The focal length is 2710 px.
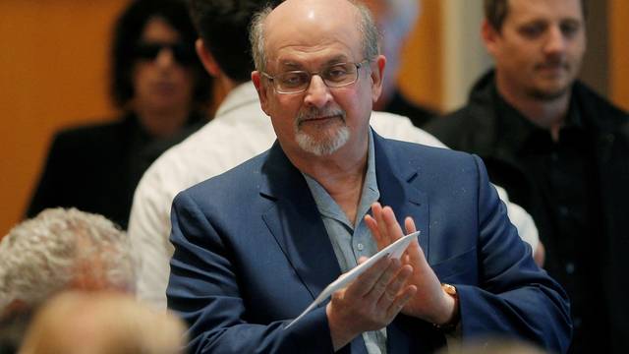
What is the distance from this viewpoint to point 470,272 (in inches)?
256

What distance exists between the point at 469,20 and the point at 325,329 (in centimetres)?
893

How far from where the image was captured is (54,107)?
1563 centimetres

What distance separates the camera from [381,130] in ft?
25.5

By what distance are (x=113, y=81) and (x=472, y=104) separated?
105 inches

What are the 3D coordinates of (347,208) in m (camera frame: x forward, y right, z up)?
(6.59, 0.08, -0.08)

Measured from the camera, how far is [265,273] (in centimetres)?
635

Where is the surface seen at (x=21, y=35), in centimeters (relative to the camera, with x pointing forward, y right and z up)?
(1529, -165, 80)

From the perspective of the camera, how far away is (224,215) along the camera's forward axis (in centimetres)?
648

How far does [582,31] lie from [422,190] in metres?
3.16

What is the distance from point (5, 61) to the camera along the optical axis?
15.3 m

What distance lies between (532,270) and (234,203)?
0.74 m

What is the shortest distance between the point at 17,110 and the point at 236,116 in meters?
7.70

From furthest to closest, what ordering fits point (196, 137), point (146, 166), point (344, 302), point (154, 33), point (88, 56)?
point (88, 56), point (154, 33), point (146, 166), point (196, 137), point (344, 302)

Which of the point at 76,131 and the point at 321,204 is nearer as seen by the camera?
the point at 321,204

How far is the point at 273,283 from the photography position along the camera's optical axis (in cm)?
633

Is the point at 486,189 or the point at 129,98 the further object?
the point at 129,98

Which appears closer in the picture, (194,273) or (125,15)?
(194,273)

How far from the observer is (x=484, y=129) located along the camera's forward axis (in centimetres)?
951

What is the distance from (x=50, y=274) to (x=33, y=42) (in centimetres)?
978

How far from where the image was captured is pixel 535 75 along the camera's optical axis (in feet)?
31.6

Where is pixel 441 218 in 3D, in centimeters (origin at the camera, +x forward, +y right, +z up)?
(656, 31, -10)

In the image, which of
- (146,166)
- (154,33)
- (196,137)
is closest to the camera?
(196,137)
